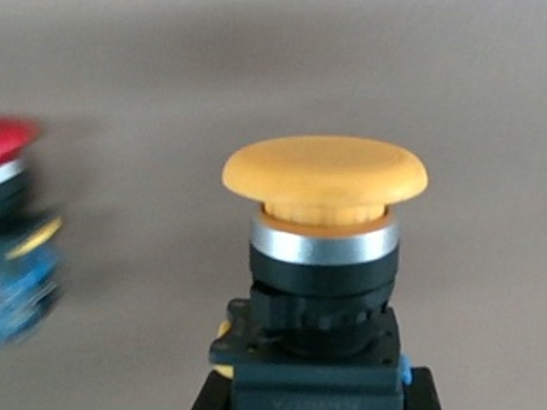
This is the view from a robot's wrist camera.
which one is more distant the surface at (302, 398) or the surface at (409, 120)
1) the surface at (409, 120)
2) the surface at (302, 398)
1)
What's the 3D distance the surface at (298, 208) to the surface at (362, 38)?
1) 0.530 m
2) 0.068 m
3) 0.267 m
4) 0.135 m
4)
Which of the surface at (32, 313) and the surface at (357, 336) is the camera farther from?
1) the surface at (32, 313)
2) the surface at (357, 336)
1)
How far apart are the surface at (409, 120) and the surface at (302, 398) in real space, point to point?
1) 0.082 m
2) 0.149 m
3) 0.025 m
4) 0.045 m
2)
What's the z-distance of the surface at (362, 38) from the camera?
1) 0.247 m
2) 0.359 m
1)
